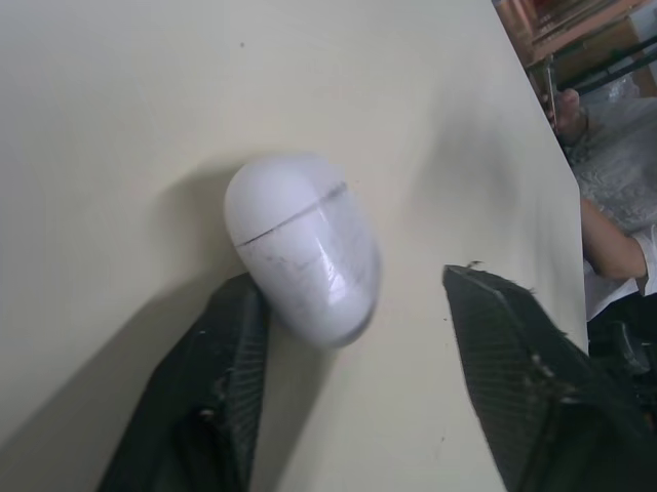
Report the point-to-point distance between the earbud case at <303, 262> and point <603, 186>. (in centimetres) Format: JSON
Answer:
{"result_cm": 114.9}
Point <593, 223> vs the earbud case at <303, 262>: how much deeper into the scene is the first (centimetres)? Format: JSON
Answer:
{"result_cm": 86.1}
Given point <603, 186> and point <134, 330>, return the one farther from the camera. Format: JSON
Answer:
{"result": "point <603, 186>"}
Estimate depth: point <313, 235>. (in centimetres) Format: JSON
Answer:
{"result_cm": 8.2}
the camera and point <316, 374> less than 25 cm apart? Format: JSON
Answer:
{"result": true}
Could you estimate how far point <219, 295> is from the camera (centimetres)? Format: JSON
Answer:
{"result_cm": 8.1}
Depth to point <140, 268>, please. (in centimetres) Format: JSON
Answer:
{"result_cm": 8.8}
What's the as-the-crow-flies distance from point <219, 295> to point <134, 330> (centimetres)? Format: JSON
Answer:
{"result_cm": 2.0}
